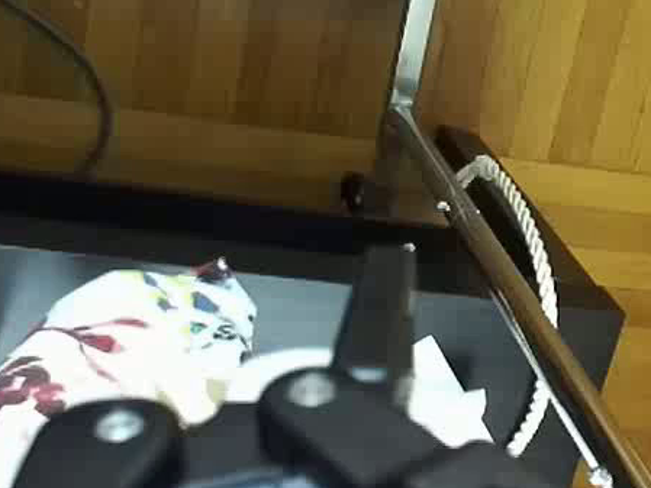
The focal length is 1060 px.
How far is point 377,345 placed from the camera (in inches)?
5.12

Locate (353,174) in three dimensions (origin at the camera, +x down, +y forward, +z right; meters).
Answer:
(-0.080, 1.224, 0.033)

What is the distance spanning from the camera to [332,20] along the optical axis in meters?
1.151

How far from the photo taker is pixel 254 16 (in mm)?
1140

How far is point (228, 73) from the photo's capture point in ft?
3.814

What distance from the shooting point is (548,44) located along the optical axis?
3.944ft

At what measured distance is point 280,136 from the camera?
1.200 m

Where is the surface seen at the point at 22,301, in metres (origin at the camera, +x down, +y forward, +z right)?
(0.036, 0.739, -0.193)

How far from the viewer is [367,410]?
0.116m

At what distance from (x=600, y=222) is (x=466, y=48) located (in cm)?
29.8

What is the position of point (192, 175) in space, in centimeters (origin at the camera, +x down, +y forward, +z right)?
(-7.6, 120.6, -14.3)

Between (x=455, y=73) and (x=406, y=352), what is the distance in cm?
109.7

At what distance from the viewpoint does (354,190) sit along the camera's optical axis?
120.0cm

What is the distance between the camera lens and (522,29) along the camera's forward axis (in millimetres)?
1191
